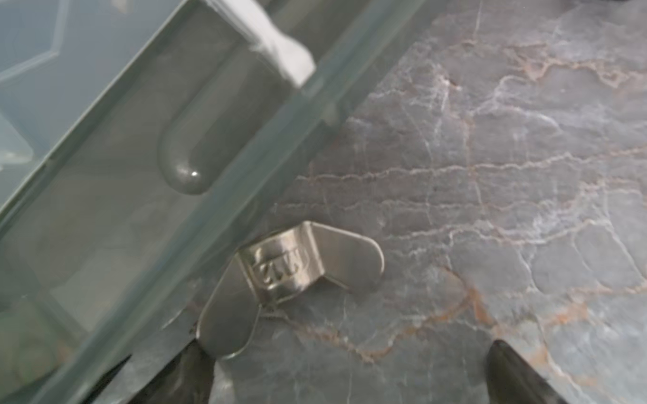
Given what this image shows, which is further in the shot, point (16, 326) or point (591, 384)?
point (16, 326)

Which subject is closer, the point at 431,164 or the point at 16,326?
the point at 431,164

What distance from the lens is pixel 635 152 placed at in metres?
0.089

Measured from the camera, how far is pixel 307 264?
0.095m

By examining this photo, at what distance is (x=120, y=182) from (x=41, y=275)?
0.128 feet

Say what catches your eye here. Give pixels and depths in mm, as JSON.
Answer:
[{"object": "wing nut", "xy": [292, 277], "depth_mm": 91}]

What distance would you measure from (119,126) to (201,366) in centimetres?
7.4

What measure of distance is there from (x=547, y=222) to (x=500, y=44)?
5.4 centimetres

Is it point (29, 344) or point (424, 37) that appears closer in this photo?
point (424, 37)

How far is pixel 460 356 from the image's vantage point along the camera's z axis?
0.328 feet

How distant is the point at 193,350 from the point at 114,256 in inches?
1.75

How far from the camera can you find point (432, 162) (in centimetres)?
9.7

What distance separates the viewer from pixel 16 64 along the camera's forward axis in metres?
0.110

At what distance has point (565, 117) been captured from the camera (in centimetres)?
9.1

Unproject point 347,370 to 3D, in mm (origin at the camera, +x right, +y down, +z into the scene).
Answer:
(8, 49, 105)

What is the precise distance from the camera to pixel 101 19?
4.13 inches

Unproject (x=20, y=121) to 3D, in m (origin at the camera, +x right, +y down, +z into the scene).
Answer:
(-0.098, -0.025, 0.111)

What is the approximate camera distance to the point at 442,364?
0.331 ft
